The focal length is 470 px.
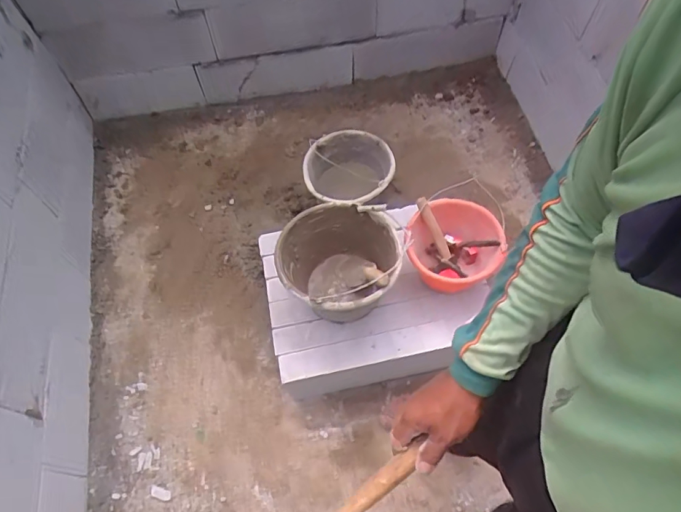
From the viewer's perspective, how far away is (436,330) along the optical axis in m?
1.199

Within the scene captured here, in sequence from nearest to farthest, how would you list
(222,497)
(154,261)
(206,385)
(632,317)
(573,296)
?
1. (632,317)
2. (573,296)
3. (222,497)
4. (206,385)
5. (154,261)

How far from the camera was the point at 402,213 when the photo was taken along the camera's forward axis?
1.386 m

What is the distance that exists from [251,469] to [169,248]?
747mm

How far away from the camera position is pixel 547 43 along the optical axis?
1.546 m

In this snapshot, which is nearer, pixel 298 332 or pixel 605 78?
pixel 298 332

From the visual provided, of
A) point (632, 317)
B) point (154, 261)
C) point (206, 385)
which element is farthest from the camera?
point (154, 261)

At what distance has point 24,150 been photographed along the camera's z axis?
1292 mm

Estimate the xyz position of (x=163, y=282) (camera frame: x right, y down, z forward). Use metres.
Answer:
(-0.560, 0.082, 1.496)

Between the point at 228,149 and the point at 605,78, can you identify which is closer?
the point at 605,78

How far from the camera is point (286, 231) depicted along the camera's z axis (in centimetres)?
115.7

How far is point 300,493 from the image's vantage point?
1.226m

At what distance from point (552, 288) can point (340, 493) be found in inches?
37.10

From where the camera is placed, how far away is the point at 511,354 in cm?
52.3

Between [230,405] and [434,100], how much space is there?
4.610 feet

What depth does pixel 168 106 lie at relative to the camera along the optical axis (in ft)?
6.244

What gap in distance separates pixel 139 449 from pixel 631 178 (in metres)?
1.350

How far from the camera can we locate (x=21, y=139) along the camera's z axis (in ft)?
4.180

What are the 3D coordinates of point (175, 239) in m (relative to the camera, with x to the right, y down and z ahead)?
(-0.554, -0.055, 1.592)

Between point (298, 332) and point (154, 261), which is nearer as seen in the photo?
point (298, 332)

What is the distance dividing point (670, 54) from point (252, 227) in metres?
1.428

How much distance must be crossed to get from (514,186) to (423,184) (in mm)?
324

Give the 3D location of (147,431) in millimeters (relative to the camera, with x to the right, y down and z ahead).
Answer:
(-530, 481, 1298)
